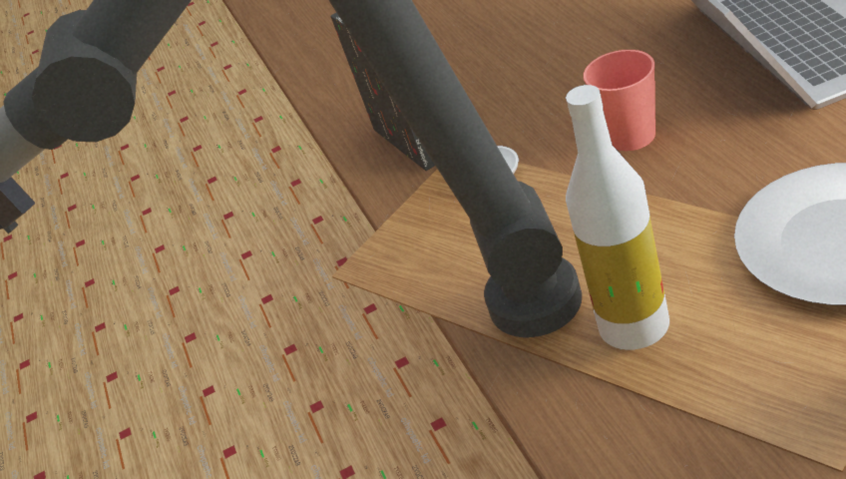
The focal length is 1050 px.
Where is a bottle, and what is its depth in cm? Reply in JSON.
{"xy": [614, 233], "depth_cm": 100.4}
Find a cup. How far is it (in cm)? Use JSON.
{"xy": [629, 102], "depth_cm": 130.2}
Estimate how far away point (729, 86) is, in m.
1.405
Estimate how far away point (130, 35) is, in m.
0.866
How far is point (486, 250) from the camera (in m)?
1.093
